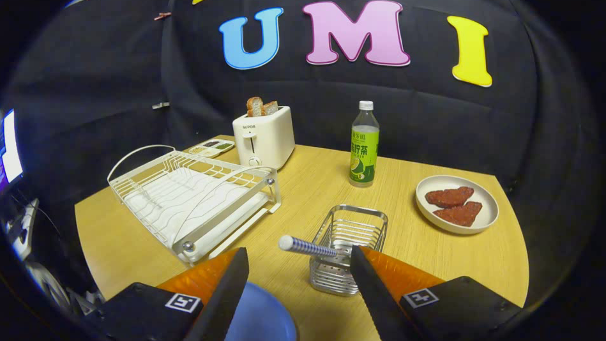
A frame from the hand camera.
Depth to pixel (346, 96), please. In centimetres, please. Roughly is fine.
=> 63
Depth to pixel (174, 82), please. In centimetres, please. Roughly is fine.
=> 85
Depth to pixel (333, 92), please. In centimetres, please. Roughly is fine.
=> 64
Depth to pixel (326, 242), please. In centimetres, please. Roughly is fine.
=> 27
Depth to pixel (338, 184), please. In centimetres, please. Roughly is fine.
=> 48
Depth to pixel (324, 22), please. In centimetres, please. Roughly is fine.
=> 52
